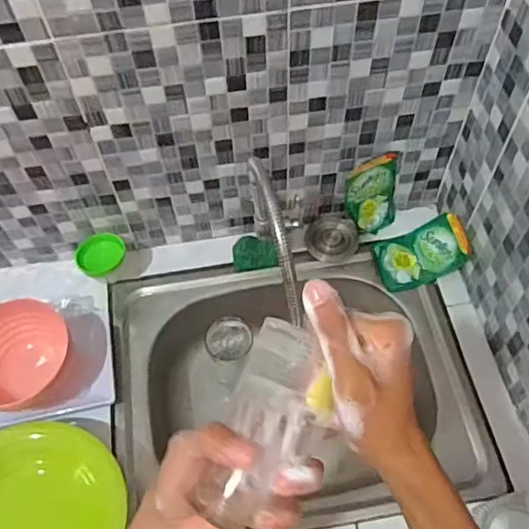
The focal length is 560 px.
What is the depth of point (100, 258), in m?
0.82
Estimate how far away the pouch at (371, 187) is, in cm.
85.6
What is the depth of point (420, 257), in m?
0.84
